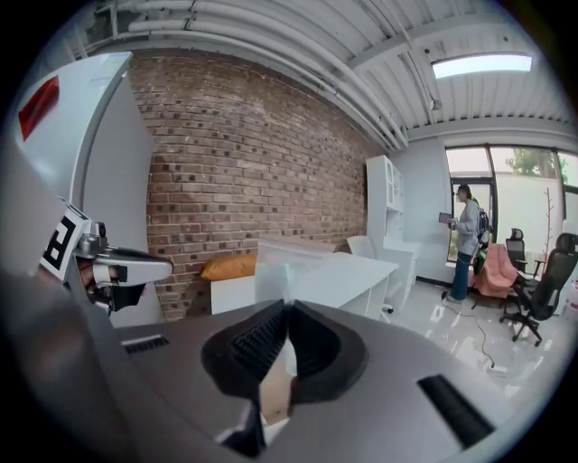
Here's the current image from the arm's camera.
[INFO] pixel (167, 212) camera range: 60cm.
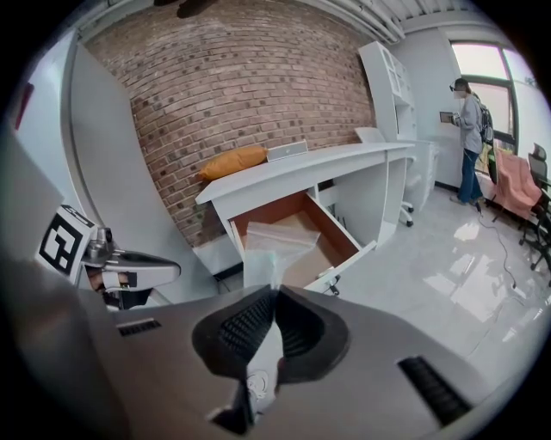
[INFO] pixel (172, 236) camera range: 59cm.
